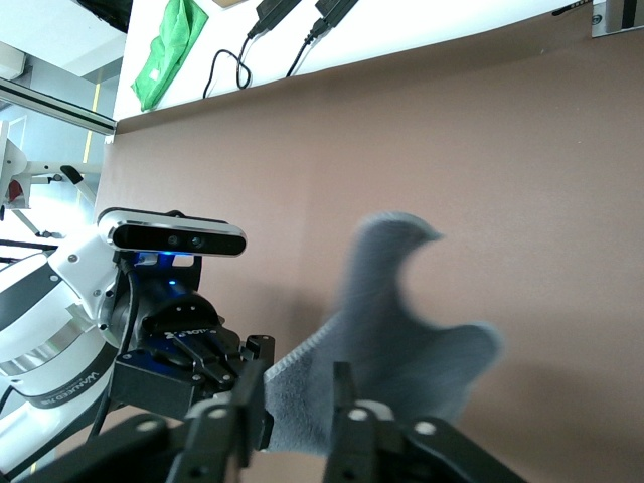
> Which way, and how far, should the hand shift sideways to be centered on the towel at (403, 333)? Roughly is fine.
5 cm to the right.
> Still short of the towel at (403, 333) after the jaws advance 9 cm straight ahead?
No.
